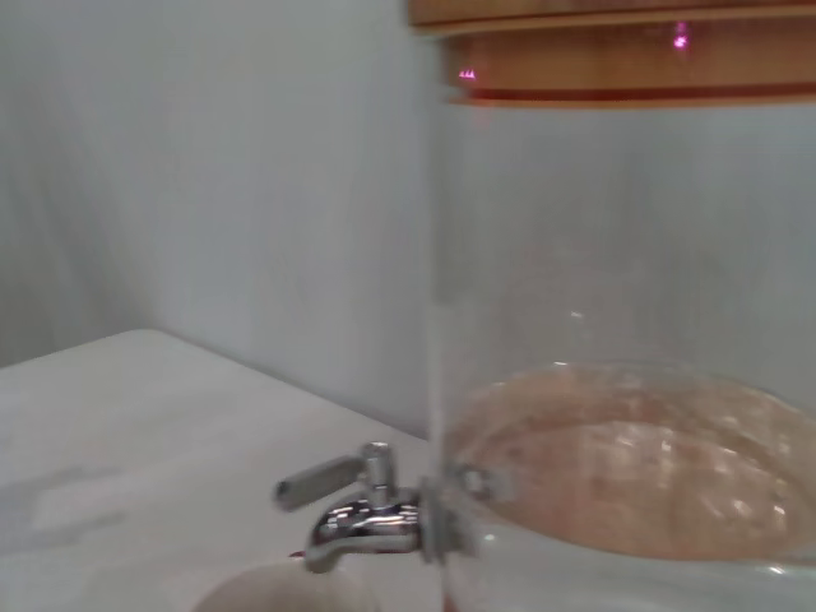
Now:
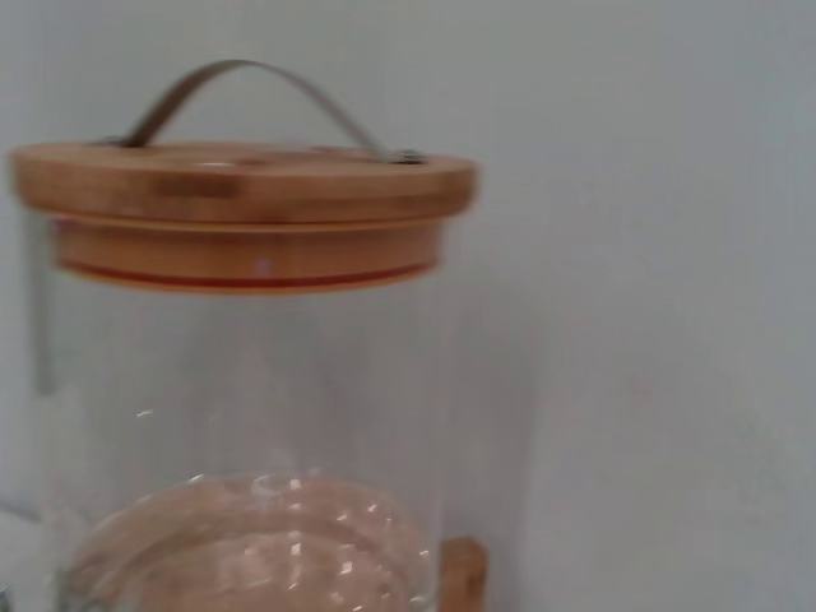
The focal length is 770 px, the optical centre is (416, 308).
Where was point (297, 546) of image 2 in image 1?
[668, 445]
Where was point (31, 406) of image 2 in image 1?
[361, 305]
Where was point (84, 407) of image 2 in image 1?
[410, 307]
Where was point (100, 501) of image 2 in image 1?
[421, 399]
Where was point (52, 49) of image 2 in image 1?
out of view
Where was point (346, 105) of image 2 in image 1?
out of view
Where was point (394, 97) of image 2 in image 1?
out of view
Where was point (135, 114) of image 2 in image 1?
out of view
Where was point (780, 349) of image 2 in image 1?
out of view
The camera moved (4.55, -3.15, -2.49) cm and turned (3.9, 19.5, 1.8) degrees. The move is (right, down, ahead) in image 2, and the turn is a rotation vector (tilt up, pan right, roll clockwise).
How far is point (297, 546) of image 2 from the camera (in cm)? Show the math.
In image 1: (668, 445)
Lens distortion: small
Without the rotation = (668, 445) rotated by (-3.9, -19.5, -1.8) degrees = (404, 488)
Shift in x = 404 - 297 = 107 px
Pixels from centre = 404 - 416 = -12 px
Depth = (focal length × move right - pixels from centre × move ahead) / shift = (770 × 4.55 - (-12) × (-2.49)) / 107 = (3503.5 - 29.88) / 107 = 3473.62 / 107 = 32.5 cm
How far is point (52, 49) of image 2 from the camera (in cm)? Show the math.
In image 1: out of view, so can't triangulate
Depth ≈ 51.5 cm
